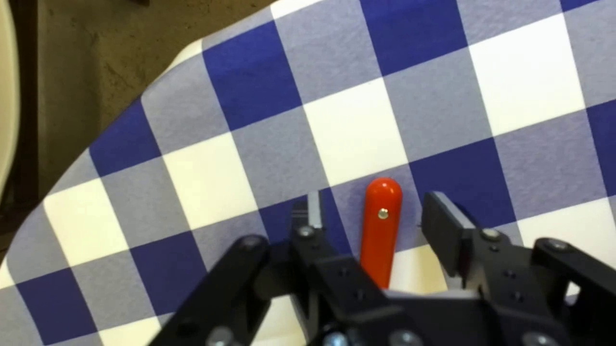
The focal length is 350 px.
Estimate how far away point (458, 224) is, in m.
0.133
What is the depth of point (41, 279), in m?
0.213
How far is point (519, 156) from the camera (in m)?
0.166
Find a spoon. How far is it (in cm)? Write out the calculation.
Position in the image: (380, 235)
Endpoints: (362, 231), (397, 234)
Size in pixels = sqrt((397 - 362)**2 + (234 - 231)**2) = 35 px
Physical size ~ 1.7 cm
Distance = focal length * physical size / size in pixels = 350 * 1.7 / 35 = 17.0 cm
